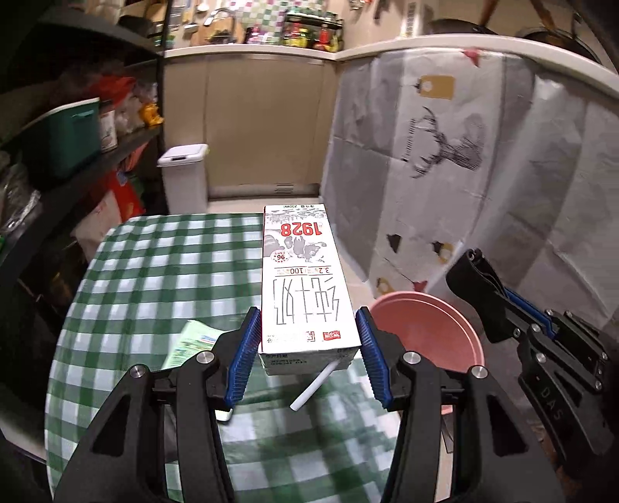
Question: Depth of the checked table at (154,279) from the viewer?
(A) 26.6 in
(B) 13.2 in
(C) 18.7 in
(D) 9.3 in
Answer: (B) 13.2 in

Question: I'd like the distance from the camera to the surface at (350,321).
(A) 4.5 in
(B) 1.1 in
(C) 2.2 in
Answer: (A) 4.5 in

Question: How far is the milk carton at (305,286) away from the checked table at (154,279)?
(A) 25.7 in
(B) 13.0 in
(C) 100.3 in
(D) 50.8 in
Answer: (B) 13.0 in

Question: Let me know the depth of the surface at (451,331).
(A) 16.0 in
(B) 7.8 in
Answer: (A) 16.0 in

Question: So how far away from us is the milk carton at (305,286) in this picture?
(A) 3.0 in
(B) 1.8 in
(C) 5.0 in
Answer: (C) 5.0 in

